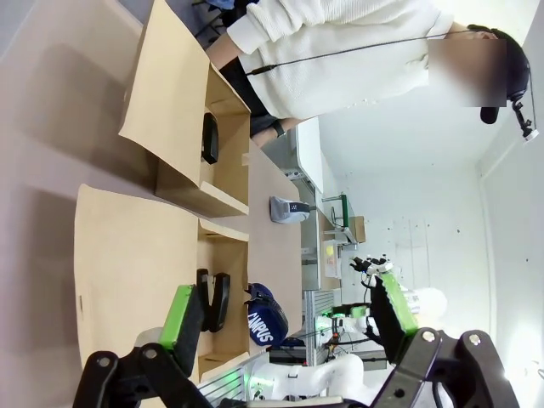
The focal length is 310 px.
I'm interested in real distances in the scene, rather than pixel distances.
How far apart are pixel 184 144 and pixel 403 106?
286.7cm

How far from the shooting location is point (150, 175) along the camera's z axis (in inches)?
18.25

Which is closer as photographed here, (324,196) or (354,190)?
(324,196)

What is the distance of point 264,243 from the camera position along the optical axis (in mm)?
900

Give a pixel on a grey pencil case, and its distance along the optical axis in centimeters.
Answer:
(290, 210), 99.6 centimeters

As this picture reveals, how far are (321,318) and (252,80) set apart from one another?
5.503 feet

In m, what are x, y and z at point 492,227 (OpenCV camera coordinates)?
(2.619, 0.224, 3.004)

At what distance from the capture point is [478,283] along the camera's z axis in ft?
9.647

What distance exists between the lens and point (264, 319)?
28.66 inches

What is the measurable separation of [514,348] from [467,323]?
727mm

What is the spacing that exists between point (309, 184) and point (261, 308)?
4.982 ft

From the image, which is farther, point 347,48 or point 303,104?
point 303,104

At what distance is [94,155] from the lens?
357 mm

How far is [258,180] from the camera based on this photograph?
89.8 cm

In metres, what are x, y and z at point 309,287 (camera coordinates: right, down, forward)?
(0.269, 0.565, 2.142)

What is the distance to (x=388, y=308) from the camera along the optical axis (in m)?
0.114

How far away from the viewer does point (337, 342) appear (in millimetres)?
2246

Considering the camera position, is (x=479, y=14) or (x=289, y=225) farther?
(x=479, y=14)
